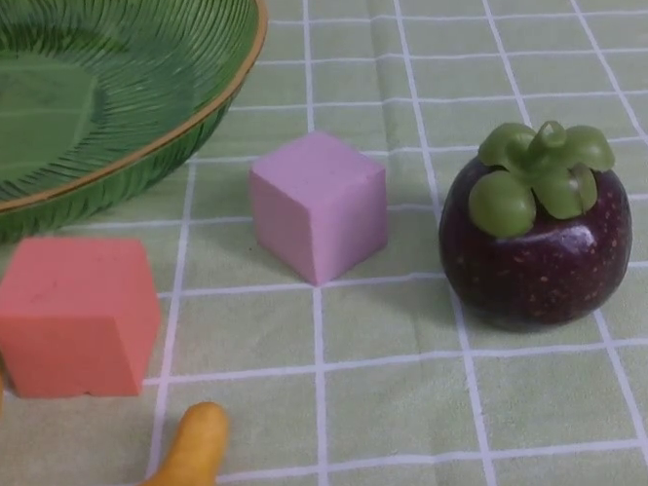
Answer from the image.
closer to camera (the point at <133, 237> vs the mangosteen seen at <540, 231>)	The mangosteen seen at <540, 231>.
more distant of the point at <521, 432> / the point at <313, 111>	The point at <313, 111>.
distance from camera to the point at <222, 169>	367 mm.
